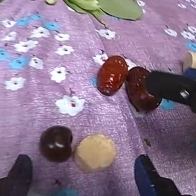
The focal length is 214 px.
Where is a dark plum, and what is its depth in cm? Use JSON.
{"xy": [56, 143], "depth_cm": 15.4}
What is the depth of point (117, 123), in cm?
19.2
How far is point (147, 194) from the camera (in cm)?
9.0
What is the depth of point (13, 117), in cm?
18.3
